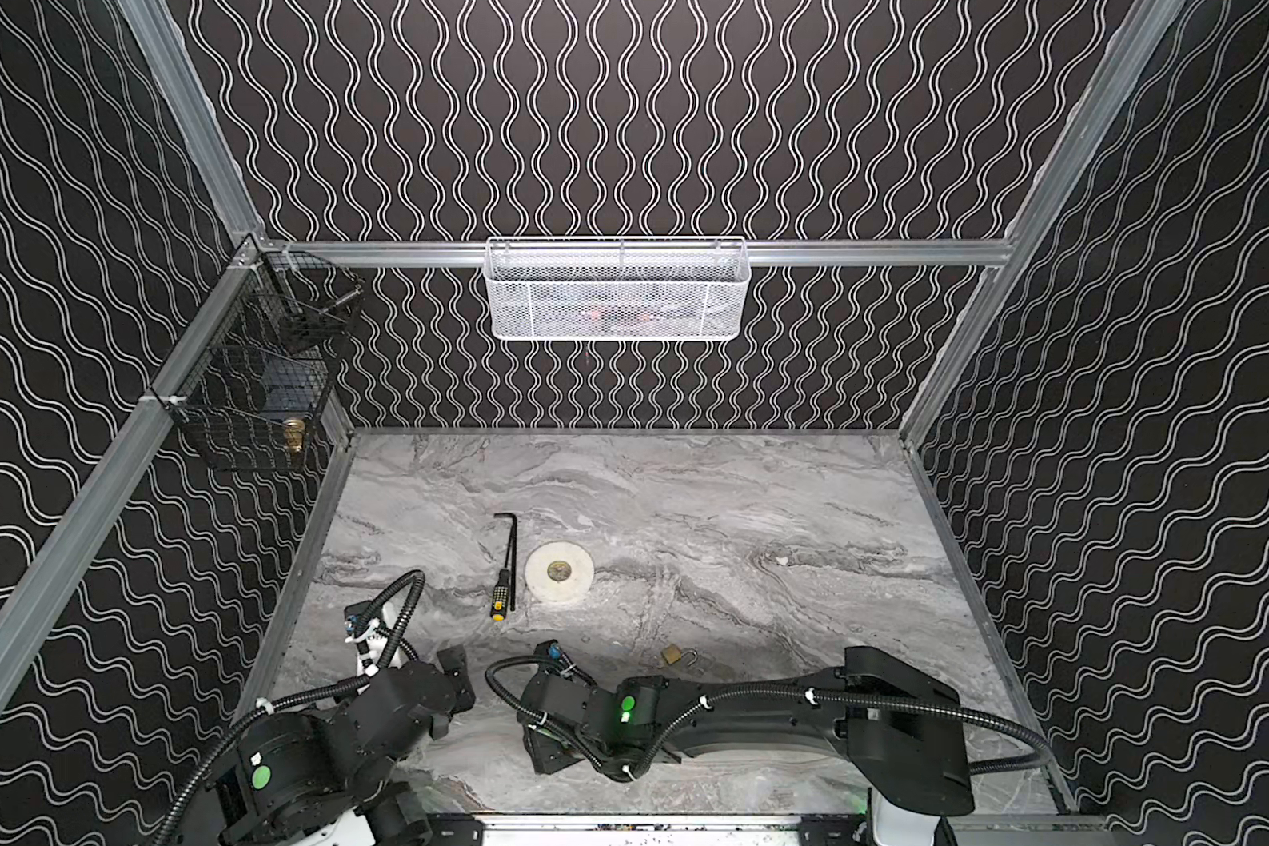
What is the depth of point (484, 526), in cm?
107.8
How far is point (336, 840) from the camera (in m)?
0.621
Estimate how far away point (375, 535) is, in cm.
106.5
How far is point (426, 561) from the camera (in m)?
1.030
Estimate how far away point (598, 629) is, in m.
0.953
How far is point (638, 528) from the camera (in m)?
1.074
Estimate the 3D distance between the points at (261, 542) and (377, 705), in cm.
62.0
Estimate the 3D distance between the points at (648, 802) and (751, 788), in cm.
14.2
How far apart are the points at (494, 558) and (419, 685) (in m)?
0.534
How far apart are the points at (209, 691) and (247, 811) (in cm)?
50.8
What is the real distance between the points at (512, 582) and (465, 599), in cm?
8.0
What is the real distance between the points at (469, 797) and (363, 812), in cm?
18.3
